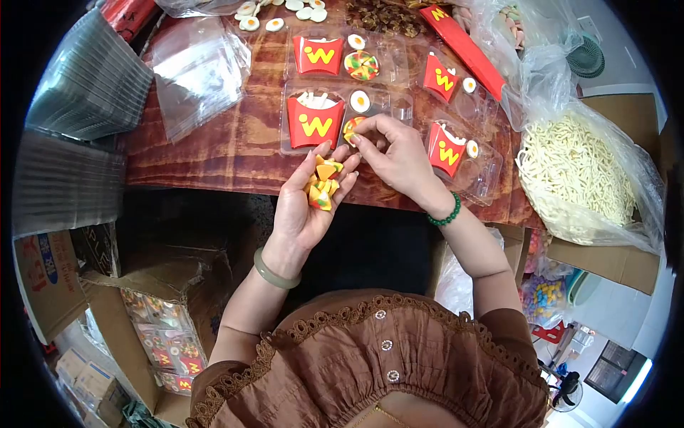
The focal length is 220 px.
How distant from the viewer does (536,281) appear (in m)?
1.03

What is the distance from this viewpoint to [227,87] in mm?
260

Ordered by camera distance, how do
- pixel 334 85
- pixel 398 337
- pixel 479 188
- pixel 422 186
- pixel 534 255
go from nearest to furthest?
pixel 398 337, pixel 422 186, pixel 334 85, pixel 479 188, pixel 534 255

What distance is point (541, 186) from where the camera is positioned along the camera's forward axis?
391 millimetres

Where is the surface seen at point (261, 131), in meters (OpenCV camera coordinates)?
(-0.127, -0.128, 0.286)

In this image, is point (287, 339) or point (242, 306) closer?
point (287, 339)

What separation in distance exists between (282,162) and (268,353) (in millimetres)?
250

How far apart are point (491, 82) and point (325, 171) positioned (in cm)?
41.8

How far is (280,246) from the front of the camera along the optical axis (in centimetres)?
25.1

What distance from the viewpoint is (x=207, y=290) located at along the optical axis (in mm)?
351

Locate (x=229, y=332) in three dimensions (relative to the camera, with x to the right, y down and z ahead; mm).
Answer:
(-180, 173, 266)

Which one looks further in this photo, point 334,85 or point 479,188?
point 479,188

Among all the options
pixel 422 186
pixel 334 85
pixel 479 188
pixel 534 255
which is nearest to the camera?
pixel 422 186

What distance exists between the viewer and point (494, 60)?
31.9cm

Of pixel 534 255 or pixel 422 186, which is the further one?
pixel 534 255

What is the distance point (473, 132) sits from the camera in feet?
1.15

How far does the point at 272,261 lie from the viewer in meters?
0.26

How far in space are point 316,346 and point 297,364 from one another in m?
0.03

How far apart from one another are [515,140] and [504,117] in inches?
2.67

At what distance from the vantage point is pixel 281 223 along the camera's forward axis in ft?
0.80

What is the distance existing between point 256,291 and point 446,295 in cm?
61.3

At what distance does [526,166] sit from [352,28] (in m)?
0.50

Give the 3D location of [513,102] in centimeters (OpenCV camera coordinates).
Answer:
(41.3, -29.0, 36.8)
